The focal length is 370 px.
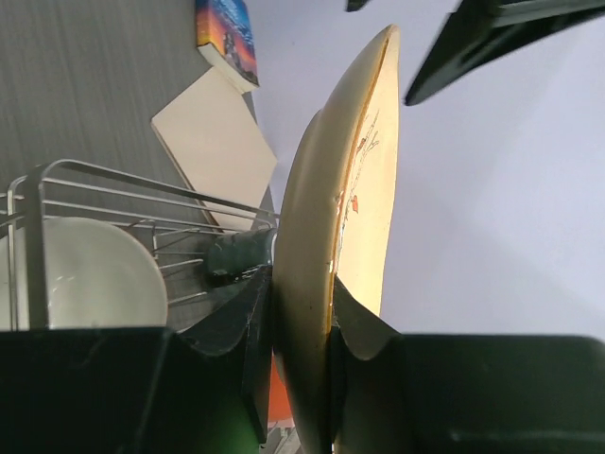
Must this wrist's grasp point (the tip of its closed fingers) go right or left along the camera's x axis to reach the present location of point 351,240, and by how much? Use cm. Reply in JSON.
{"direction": "right", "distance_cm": 3.0}

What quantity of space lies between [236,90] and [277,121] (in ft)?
0.42

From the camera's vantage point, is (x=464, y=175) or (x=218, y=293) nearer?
(x=218, y=293)

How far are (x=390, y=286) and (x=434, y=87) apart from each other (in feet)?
1.95

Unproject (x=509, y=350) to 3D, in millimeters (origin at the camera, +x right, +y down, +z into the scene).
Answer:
(18, 11, 33)

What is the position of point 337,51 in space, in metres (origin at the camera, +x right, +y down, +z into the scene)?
(0.069, -0.364, 0.765)

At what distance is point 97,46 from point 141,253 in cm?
29.4

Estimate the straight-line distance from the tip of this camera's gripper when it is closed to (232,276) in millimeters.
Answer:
318

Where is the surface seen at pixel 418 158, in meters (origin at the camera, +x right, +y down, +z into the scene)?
(0.228, -0.136, 0.737)

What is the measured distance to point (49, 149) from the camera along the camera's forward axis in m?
0.32

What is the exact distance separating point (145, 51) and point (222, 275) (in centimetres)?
30.6

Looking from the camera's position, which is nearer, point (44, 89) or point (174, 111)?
point (44, 89)

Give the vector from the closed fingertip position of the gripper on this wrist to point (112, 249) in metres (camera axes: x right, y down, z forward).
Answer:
(-0.119, -0.004, 0.086)

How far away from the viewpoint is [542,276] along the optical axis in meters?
0.69

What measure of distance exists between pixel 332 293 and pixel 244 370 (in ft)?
0.15

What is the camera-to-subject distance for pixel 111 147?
391 millimetres

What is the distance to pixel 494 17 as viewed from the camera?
16.3 cm

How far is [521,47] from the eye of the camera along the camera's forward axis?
0.690 feet

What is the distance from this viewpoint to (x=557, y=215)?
2.227 ft

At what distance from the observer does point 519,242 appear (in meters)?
0.70

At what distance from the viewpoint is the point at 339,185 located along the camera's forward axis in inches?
3.89

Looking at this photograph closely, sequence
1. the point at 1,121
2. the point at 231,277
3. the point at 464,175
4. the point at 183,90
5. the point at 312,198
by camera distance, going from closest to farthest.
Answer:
the point at 312,198 → the point at 1,121 → the point at 231,277 → the point at 183,90 → the point at 464,175

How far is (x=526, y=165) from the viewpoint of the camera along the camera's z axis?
0.69 meters

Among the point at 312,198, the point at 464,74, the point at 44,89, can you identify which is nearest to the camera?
the point at 312,198

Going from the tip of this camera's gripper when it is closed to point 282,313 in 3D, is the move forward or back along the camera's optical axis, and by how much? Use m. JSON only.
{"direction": "back", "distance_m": 0.042}

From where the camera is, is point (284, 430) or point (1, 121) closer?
point (1, 121)

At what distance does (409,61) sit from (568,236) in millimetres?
447
